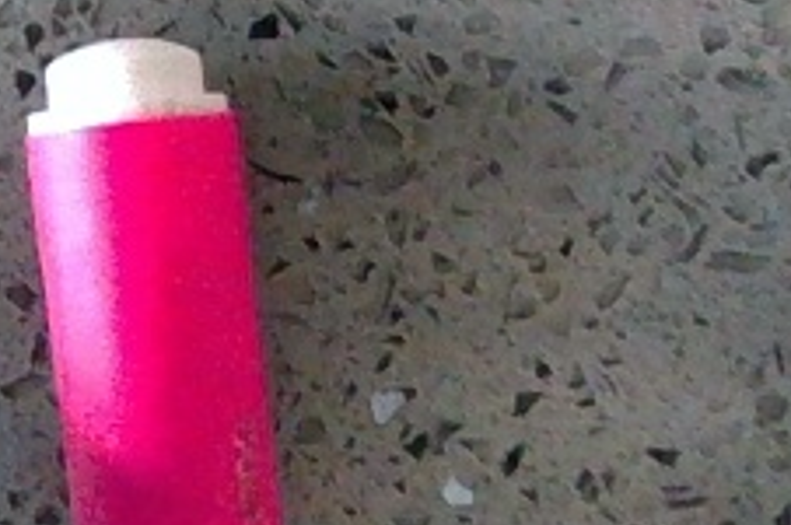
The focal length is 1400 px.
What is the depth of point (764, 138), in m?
0.112
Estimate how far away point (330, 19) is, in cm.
11.2
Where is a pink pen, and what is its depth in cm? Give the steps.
Pixel: (138, 155)
Endpoints: (74, 503), (275, 480)
Span in the image = sqrt((275 - 74)**2 + (503 - 480)**2) = 202 px
True span ~ 1.4 cm
Distance from the camera = focal length * true span / span in the image = 1400 * 1.4 / 202 = 9.7 cm
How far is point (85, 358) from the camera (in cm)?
9.8
